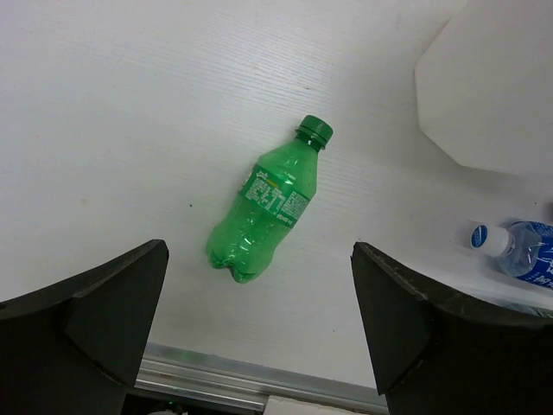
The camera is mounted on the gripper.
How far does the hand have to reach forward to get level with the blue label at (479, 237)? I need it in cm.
12.8 centimetres
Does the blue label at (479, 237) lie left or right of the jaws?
Right
